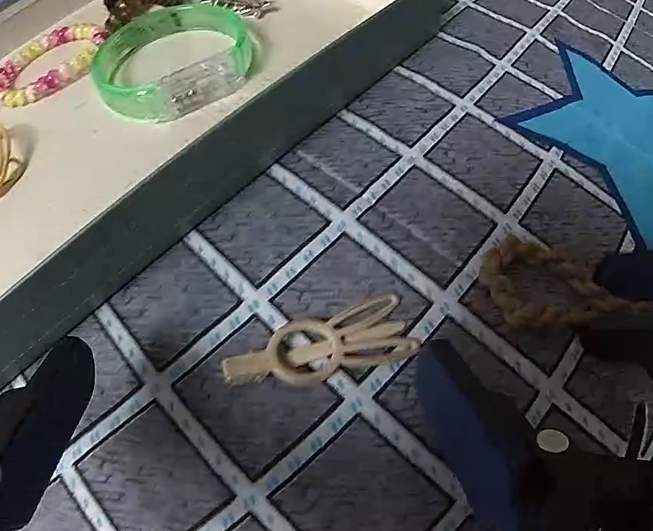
closest to cam between pixel (231,252) and pixel (288,528)?
Pixel (288,528) is closest.
Tell me the distance from the viewpoint to pixel (393,61). I need it in centimeters.
Approximately 19.1 cm.
Nearer to camera: pixel (95,419), or pixel (311,231)?
Going with pixel (95,419).
What depth does the camera see pixel (389,346) at, in centimeters?
Somewhere near 13.4 cm.
Based on this photo, what's the distance between pixel (311,231) and pixel (244,64), in centimeters?
Roughly 8.7 cm.
What is the depth value of pixel (244,64), in centimeters?
18.7 cm, roughly.
Not the pixel distance, the real one: how far is pixel (393,61) from pixel (389,346), in centimeters?
Approximately 12.5 cm.
